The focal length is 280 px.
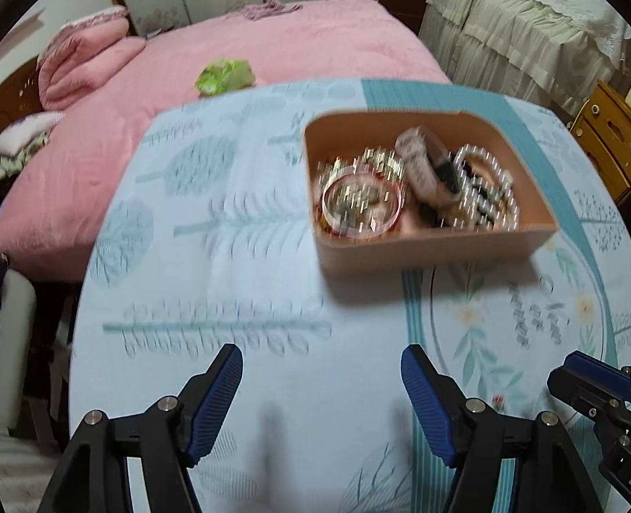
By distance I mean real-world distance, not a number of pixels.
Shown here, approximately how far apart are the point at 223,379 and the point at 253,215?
15.0 centimetres

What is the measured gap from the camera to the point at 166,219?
0.23 m

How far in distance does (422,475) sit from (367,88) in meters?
0.40

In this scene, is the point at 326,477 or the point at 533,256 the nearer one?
the point at 326,477

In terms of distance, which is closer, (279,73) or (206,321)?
(206,321)

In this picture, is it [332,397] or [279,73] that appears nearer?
[332,397]

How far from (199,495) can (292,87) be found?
434 mm

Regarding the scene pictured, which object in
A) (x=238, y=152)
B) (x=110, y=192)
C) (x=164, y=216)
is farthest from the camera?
(x=110, y=192)

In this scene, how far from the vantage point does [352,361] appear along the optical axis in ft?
0.53

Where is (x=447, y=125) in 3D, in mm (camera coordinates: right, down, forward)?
(120, -123, 215)

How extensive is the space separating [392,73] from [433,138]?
509 millimetres

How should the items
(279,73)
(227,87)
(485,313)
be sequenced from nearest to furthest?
1. (485,313)
2. (227,87)
3. (279,73)

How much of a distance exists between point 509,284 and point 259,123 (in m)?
0.29

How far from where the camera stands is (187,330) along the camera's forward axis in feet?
0.58

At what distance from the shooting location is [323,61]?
611 millimetres

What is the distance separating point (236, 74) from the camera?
0.51 m

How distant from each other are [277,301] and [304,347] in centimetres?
3.6

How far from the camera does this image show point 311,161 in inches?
8.67

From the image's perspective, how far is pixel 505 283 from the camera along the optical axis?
6.94 inches

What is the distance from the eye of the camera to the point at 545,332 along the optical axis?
0.15 metres

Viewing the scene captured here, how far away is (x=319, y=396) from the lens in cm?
15.3

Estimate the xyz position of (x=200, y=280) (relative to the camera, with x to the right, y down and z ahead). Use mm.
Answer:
(-87, 17, 196)

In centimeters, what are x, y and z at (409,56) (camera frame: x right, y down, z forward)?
(26.4, -58.2, 61.3)
